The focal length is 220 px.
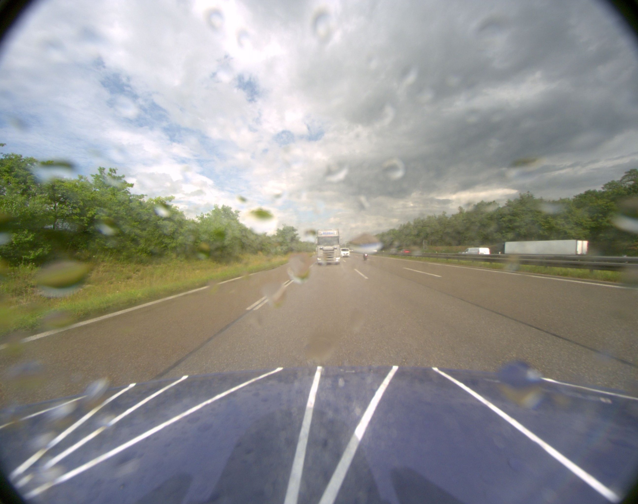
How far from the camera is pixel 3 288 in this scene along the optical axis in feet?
27.3

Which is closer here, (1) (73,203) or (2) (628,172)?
(1) (73,203)

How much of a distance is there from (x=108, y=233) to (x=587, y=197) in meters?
103

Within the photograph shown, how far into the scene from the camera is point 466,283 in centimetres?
1000

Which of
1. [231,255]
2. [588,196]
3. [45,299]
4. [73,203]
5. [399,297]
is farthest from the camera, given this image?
[588,196]

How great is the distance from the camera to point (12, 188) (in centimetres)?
969

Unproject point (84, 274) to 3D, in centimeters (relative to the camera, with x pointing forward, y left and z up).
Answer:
(1172, 1231, -103)

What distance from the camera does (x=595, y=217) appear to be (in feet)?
159

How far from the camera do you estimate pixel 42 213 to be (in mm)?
10042

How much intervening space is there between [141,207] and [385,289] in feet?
64.3

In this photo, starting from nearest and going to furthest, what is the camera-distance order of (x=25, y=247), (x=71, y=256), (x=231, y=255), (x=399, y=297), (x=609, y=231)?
(x=399, y=297) < (x=25, y=247) < (x=71, y=256) < (x=231, y=255) < (x=609, y=231)

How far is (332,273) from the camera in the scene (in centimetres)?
1584

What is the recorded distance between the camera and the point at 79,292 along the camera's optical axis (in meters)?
10.2

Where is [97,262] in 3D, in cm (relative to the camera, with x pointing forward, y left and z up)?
(1322, 1312, -48)

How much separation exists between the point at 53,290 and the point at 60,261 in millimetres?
2899

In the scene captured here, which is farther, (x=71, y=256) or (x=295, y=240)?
(x=295, y=240)

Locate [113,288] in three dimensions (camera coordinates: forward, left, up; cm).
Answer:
(1152, 1061, -175)

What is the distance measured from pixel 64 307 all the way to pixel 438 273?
17.5 meters

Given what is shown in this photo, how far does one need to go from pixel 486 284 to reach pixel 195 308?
11340 millimetres

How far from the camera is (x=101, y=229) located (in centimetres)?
1310

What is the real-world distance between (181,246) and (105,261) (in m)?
6.55

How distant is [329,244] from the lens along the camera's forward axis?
24003 millimetres

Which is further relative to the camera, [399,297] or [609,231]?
[609,231]
